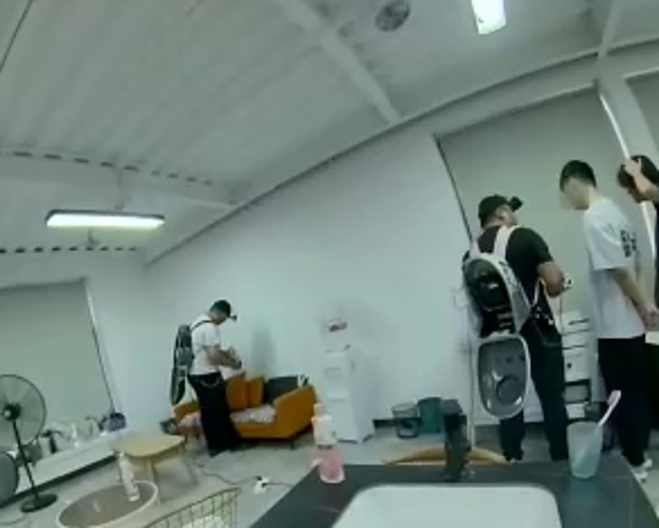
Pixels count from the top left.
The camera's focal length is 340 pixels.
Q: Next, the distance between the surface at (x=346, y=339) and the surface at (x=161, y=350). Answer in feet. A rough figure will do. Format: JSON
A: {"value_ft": 9}
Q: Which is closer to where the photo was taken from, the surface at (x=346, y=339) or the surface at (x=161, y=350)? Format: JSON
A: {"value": "surface at (x=346, y=339)"}
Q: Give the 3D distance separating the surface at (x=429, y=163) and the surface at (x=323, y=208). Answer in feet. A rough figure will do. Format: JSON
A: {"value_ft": 3}
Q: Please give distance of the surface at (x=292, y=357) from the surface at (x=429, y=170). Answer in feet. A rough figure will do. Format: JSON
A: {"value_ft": 7}
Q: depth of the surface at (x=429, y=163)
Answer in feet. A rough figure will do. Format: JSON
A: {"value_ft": 10}
